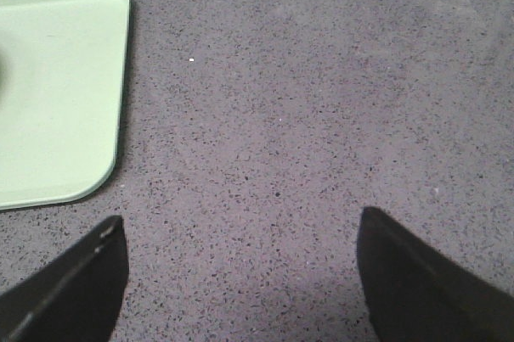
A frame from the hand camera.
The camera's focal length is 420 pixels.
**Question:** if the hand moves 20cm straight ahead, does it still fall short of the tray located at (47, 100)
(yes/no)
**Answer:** Yes.

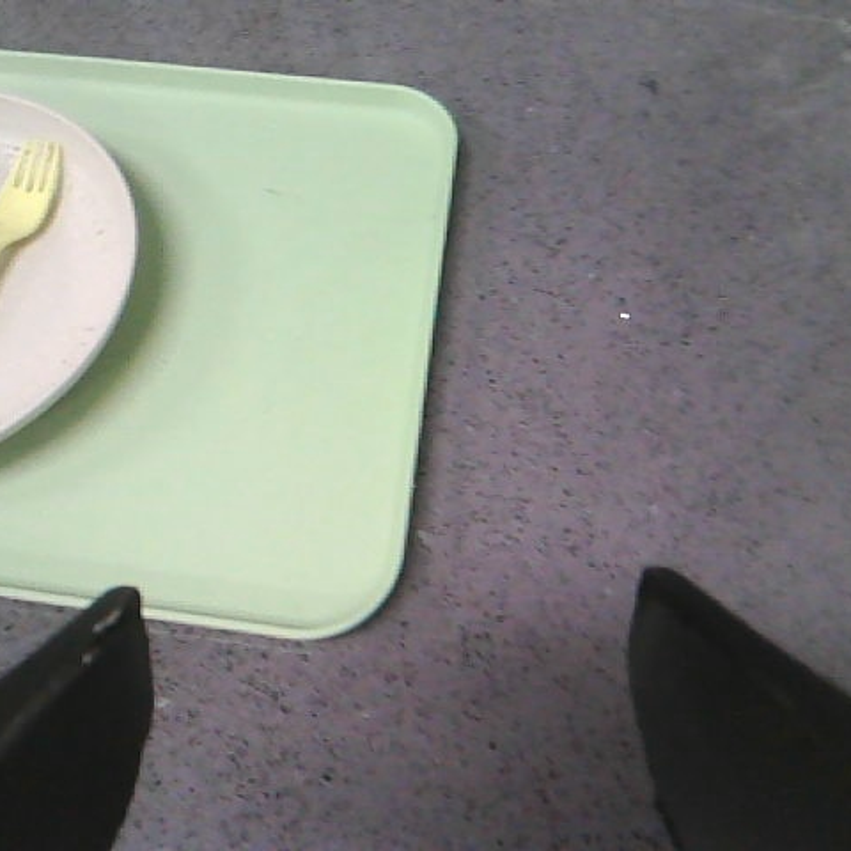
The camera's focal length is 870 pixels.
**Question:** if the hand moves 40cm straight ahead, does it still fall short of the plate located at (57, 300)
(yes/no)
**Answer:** No.

